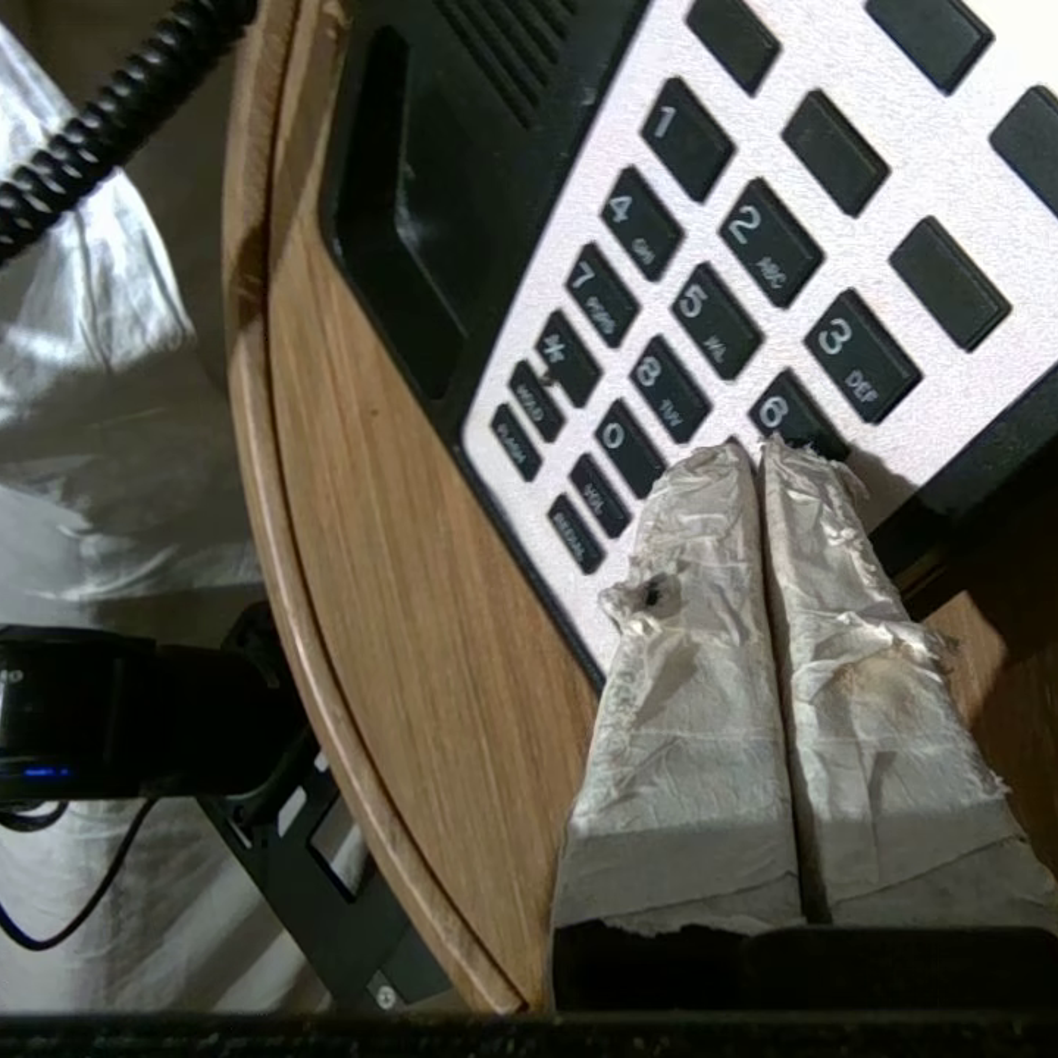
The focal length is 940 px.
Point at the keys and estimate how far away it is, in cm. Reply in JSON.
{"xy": [697, 315], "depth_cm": 13.5}
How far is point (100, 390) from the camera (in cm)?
48.9
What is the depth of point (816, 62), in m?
0.110
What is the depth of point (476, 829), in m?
0.286
